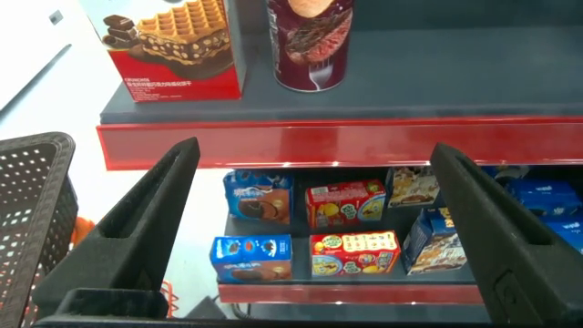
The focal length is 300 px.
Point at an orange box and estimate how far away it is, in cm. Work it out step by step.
Pixel: (347, 253)
Endpoints: (312, 255), (400, 251)
Apparent size = sqrt((400 - 312)**2 + (255 - 251)**2) = 88 px
Physical size ~ 14.2 cm
Depth = focal length * physical size / apparent size = 300 * 14.2 / 88 = 48.4 cm
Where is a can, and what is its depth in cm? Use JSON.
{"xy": [311, 23], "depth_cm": 21.1}
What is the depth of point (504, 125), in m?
0.233
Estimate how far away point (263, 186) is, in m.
0.562
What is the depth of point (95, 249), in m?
0.074
